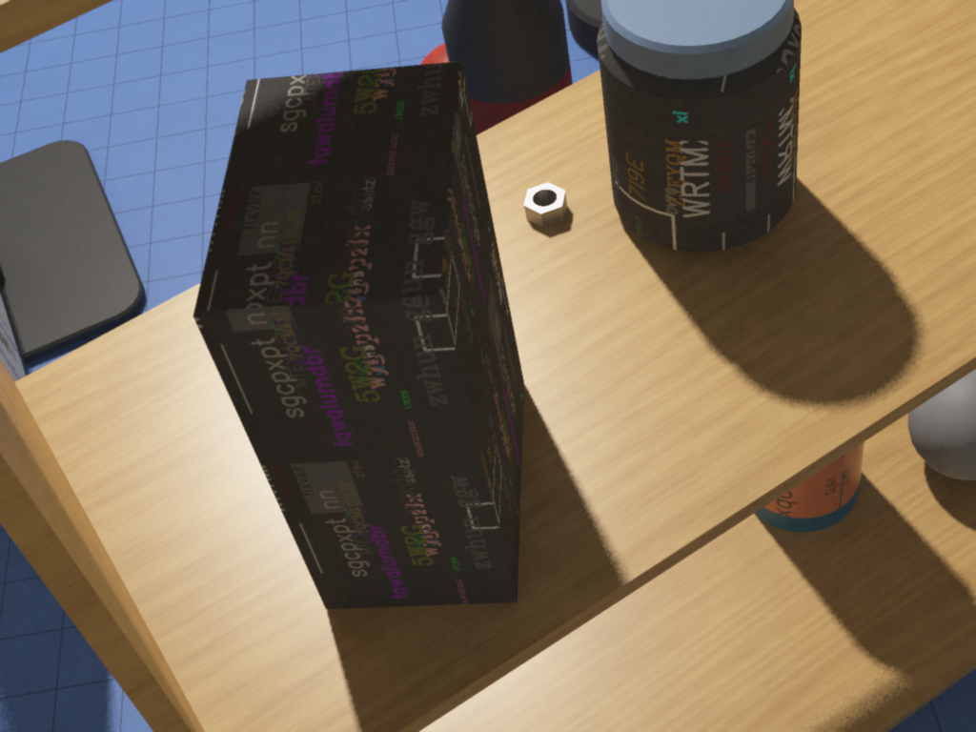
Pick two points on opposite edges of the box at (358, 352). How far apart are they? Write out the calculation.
Real size ≈ 18.0 cm
Endpoints: (334, 73), (381, 606)
Size in pixels = √((381 - 334)² + (606 - 73)²) = 535 px
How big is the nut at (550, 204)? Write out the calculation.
Real size ≈ 1.8 cm
Endpoints: (524, 204), (566, 204)
Size in pixels = 566 - 524 = 42 px
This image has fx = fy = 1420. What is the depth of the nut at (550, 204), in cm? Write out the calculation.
Depth = focal length · real size / size in pixels = 1420 · 1.8 / 42 = 60.9 cm
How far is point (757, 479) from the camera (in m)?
0.501
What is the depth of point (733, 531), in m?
0.828
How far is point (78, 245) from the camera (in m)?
1.062
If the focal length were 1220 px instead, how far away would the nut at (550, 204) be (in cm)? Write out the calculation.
Depth = focal length · real size / size in pixels = 1220 · 1.8 / 42 = 52.3 cm
